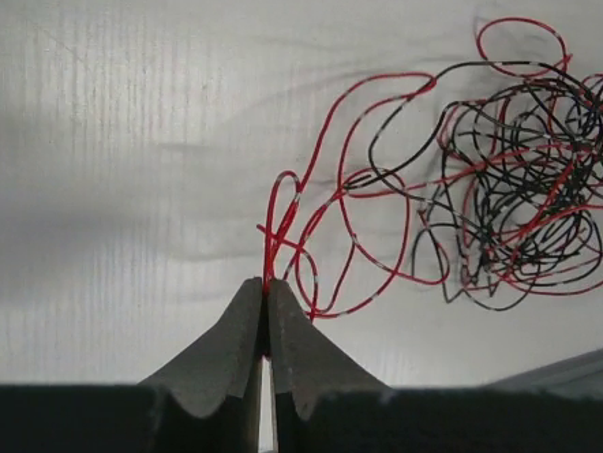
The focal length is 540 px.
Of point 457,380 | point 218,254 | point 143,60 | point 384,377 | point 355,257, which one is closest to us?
point 143,60

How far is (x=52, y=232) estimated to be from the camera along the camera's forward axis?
170 millimetres

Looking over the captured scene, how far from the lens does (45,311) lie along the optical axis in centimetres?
17.5

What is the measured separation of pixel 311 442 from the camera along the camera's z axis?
0.120ft

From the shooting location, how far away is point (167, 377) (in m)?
0.080

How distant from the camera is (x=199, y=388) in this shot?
7.6 cm

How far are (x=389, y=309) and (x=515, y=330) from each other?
0.340 ft

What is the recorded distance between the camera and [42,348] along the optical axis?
17.7 cm

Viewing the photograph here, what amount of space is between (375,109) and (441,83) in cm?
3.7

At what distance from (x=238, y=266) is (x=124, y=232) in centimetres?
4.7

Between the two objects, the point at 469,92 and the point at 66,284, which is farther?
the point at 469,92

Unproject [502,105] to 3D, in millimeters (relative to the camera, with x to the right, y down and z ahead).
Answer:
(95, -58, 263)

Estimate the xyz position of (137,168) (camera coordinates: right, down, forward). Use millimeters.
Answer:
(-57, -20, 179)

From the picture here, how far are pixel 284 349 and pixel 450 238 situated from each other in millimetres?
190

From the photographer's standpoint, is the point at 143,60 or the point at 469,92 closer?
the point at 143,60

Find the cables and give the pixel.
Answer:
[513, 182]

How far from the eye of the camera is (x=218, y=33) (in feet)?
0.601

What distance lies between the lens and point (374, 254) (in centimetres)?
24.5
